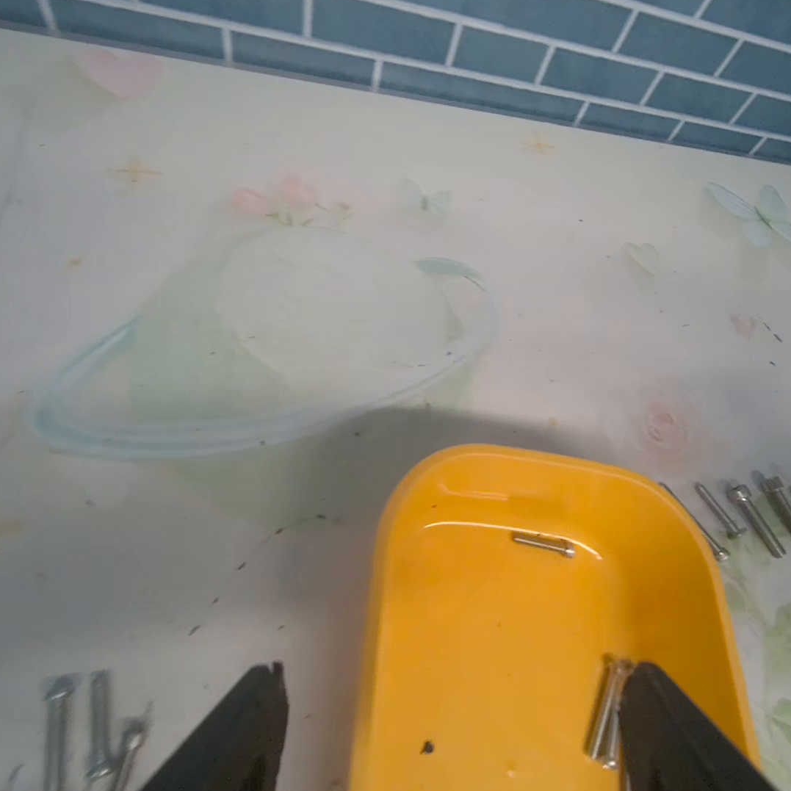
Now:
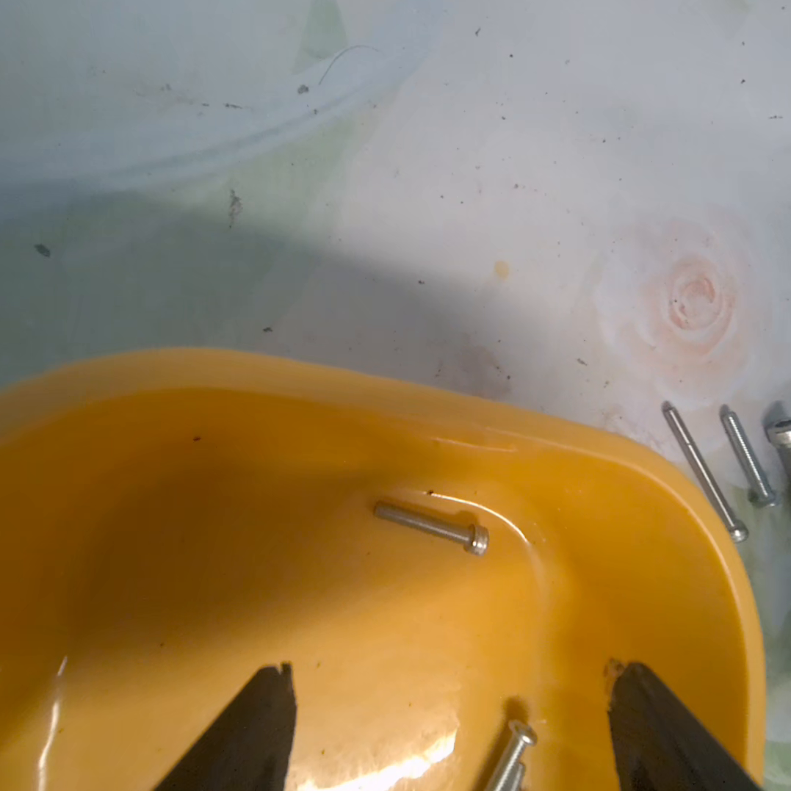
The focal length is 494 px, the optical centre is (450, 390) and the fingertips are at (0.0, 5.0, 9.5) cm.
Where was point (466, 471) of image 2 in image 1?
[556, 513]
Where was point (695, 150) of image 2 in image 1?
[643, 350]
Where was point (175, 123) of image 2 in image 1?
[401, 375]
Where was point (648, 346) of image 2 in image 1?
[641, 453]
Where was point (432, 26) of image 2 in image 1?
[499, 317]
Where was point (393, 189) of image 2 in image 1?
[494, 390]
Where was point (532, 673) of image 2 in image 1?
[614, 638]
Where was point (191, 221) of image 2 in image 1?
[412, 414]
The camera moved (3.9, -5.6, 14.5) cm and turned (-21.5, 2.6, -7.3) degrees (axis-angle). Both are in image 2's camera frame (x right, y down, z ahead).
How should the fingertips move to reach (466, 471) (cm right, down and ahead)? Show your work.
In image 1: (556, 513)
Lens distortion: small, but non-square pixels can throw off triangulation
Depth by eye: about 14.7 cm
Right of the camera = (x - centre x) * depth / focal length = (466 - 450) * 14.7 / 494 = 0.5 cm
Down from the camera = (y - centre y) * depth / focal length = (471 - 390) * 14.7 / 494 = 2.4 cm
Offset = (right, down, depth) - fingertips = (0.5, 2.4, 14.7) - (0.0, 5.0, 9.5) = (0.5, -2.6, 5.2) cm
Between the fingers? no
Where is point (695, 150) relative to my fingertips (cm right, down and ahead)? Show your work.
In image 1: (643, 350)
Lens distortion: small, but non-square pixels can throw off triangulation
Depth by eye: about 20.5 cm
Right of the camera: about 10.2 cm
Down from the camera: about -9.4 cm
Offset = (right, down, depth) - fingertips = (10.2, -9.4, 20.5) - (0.0, 5.0, 9.5) = (10.2, -14.4, 11.0) cm
Between the fingers? no
